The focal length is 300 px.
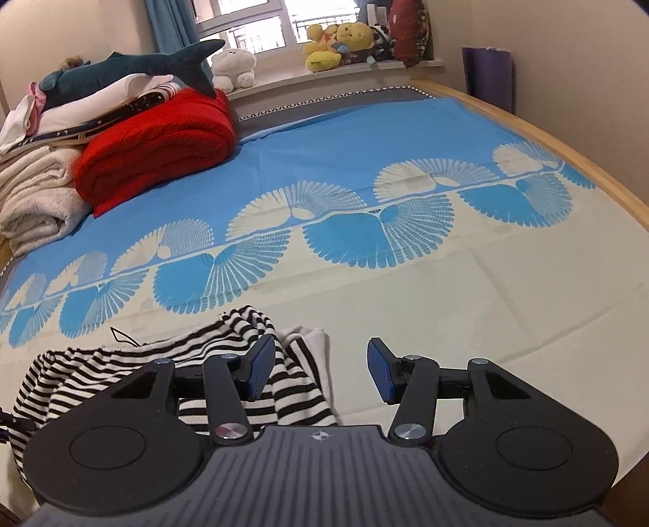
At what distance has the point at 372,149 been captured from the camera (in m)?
0.729

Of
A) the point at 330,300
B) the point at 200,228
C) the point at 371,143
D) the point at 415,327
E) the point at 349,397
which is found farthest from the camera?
the point at 371,143

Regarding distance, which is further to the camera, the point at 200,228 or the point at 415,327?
the point at 200,228

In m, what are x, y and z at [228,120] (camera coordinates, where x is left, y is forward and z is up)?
(0.324, 0.912, 0.519)

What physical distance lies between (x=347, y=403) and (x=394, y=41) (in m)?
1.546

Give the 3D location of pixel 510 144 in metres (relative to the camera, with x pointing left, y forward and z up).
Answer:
(-0.484, 0.631, 0.331)

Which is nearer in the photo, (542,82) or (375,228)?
(375,228)

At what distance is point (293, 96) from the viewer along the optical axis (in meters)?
1.212

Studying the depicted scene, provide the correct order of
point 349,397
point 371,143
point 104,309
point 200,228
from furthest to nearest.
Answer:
point 371,143 → point 200,228 → point 104,309 → point 349,397

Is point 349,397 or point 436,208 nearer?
point 349,397

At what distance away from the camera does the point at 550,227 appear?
40.6cm

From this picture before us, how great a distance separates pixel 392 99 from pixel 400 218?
2.742ft

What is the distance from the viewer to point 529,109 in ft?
3.011

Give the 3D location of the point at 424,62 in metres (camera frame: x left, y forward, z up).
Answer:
(-0.481, 1.133, 0.996)

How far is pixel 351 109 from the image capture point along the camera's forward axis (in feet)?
3.288

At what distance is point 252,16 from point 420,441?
7.784 ft

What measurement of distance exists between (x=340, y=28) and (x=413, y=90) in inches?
18.48

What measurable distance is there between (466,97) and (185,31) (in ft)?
5.592

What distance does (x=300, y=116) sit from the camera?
106.7 cm

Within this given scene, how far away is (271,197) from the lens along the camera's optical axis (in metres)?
0.646

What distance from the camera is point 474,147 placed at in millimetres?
652

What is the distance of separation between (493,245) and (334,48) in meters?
1.271

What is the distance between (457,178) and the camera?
0.564 meters
